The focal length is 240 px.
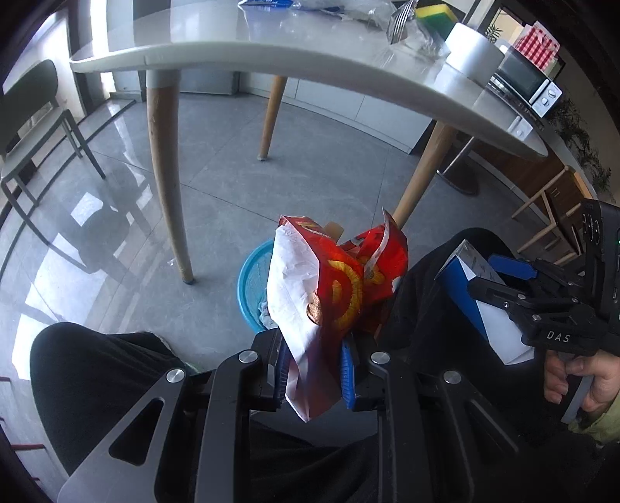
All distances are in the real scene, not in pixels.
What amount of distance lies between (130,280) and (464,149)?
1.860m

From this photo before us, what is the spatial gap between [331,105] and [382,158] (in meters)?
0.439

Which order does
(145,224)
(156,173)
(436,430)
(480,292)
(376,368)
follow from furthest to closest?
1. (145,224)
2. (156,173)
3. (480,292)
4. (376,368)
5. (436,430)

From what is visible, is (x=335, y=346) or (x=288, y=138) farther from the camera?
(x=288, y=138)

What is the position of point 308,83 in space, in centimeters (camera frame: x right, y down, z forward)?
(-2.8, -98.8, 110.8)

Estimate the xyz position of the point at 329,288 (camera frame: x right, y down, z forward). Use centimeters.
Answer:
(0.6, 1.3, 9.3)

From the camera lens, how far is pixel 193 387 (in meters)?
0.065

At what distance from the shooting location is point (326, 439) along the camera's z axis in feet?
1.864

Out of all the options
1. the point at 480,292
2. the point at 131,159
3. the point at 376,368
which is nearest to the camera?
the point at 376,368

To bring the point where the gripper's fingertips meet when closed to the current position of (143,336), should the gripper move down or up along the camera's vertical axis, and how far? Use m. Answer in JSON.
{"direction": "down", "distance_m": 0.151}

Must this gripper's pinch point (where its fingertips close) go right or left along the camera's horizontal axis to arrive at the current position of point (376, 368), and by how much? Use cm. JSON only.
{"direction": "right", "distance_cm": 2.2}

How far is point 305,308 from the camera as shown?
89 mm

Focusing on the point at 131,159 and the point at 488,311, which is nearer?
the point at 488,311

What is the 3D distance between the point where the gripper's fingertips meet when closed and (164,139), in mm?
325

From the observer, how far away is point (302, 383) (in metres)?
0.090

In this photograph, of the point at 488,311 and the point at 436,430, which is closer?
the point at 436,430

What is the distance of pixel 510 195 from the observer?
154.9cm

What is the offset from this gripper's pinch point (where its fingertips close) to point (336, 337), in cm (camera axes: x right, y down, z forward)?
(1.0, -0.2, -3.9)

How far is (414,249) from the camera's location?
0.967 m

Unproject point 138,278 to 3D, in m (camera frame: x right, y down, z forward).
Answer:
(-0.613, 0.083, 0.667)

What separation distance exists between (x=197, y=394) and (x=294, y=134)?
127.9cm

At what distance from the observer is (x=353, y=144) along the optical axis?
1206 millimetres

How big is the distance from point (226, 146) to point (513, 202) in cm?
224.3

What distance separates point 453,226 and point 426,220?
0.190 meters

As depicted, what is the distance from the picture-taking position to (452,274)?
0.182 meters

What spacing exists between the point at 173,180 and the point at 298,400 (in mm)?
398

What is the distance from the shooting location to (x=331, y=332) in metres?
0.090
